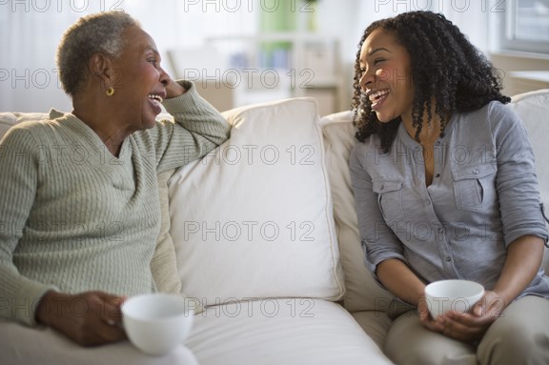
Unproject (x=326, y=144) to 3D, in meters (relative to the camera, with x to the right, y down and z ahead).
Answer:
(0.14, -0.10, 1.94)

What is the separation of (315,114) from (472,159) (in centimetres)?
44

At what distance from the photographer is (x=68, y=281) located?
1487mm

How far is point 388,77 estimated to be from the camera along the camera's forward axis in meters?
1.77

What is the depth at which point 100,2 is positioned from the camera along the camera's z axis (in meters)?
4.58

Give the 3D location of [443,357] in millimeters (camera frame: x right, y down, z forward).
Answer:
(338, 350, 1454)

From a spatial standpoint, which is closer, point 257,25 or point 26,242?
point 26,242

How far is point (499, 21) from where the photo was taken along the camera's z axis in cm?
453

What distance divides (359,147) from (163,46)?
3559 millimetres

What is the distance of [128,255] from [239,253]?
310mm

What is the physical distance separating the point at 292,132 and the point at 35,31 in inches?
123

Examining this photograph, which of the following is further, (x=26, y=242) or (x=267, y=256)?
(x=267, y=256)

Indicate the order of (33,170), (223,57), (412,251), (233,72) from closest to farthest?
(33,170) → (412,251) → (233,72) → (223,57)

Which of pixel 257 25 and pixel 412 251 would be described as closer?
pixel 412 251

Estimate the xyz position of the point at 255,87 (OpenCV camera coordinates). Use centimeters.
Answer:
(-14, -73, 556)

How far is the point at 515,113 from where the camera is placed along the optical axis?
5.67ft

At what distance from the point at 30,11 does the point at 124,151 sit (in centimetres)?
315

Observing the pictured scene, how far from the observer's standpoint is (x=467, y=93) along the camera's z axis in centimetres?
176

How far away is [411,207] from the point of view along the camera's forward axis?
1.72 m

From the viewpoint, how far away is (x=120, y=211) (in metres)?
1.58

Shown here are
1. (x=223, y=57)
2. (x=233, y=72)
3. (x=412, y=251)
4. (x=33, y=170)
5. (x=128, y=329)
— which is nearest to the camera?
(x=128, y=329)

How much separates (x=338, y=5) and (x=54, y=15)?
8.05 ft

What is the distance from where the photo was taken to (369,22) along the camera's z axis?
217 inches
